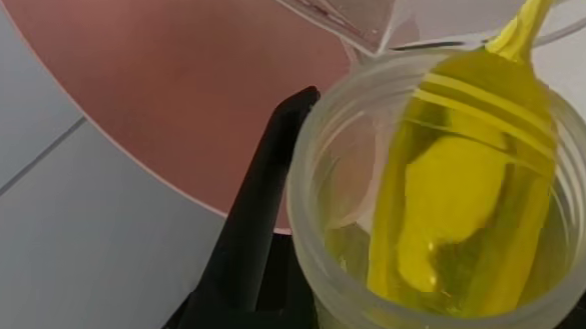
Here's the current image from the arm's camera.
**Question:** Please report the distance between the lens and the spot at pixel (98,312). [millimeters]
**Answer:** About 545 millimeters

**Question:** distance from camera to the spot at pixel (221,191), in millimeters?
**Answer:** About 247 millimeters

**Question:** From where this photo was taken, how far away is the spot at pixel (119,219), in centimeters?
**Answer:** About 50.3 centimeters

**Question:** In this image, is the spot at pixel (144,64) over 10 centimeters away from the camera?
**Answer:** Yep

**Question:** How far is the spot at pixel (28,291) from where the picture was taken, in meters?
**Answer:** About 0.444 meters

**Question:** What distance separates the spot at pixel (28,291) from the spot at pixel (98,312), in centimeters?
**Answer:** About 10.9 centimeters

